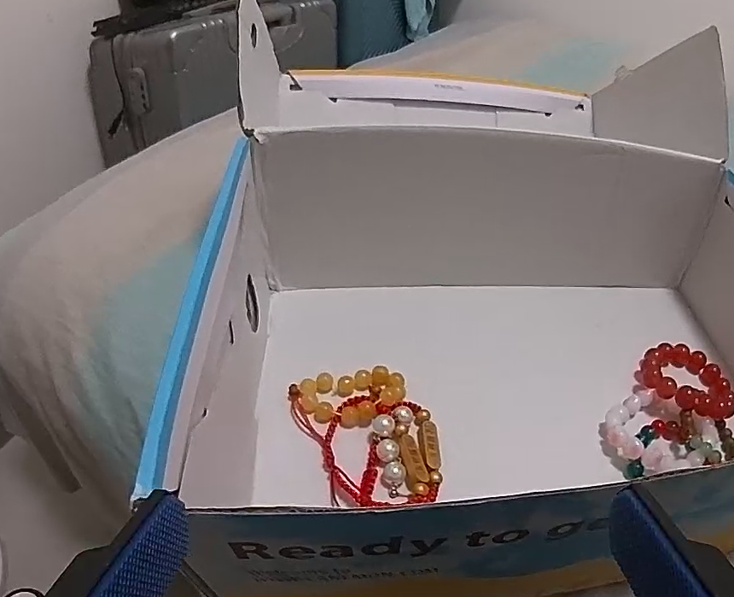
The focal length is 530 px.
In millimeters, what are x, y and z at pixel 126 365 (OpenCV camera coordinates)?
(-166, 43, 332)

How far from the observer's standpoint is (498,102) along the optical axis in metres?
0.53

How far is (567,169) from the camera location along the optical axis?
12.51 inches

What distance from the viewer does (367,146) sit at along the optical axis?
304 millimetres

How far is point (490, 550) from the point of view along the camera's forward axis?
14.7cm

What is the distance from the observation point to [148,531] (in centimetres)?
8.8

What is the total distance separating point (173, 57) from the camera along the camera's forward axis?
0.70 meters

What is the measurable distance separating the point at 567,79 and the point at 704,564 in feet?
3.53

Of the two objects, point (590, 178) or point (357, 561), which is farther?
point (590, 178)

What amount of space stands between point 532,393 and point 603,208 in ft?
0.47

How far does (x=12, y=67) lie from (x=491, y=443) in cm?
94.2

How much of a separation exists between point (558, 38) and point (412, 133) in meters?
1.10

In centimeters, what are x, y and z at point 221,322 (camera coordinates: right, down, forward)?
(-6.1, 0.9, 21.5)

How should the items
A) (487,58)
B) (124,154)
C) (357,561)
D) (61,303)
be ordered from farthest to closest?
(487,58), (124,154), (61,303), (357,561)

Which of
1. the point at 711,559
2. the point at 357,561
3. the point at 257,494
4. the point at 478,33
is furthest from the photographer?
the point at 478,33

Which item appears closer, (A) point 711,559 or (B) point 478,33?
(A) point 711,559

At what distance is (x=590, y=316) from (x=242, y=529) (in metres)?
0.30

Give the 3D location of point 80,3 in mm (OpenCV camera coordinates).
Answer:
(-529, -556, 753)

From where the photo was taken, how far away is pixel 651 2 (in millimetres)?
1027

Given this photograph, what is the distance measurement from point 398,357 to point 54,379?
0.28 meters

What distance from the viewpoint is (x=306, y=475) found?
0.844ft

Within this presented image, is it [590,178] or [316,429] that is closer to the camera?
[316,429]

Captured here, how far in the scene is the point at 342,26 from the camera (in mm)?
1030
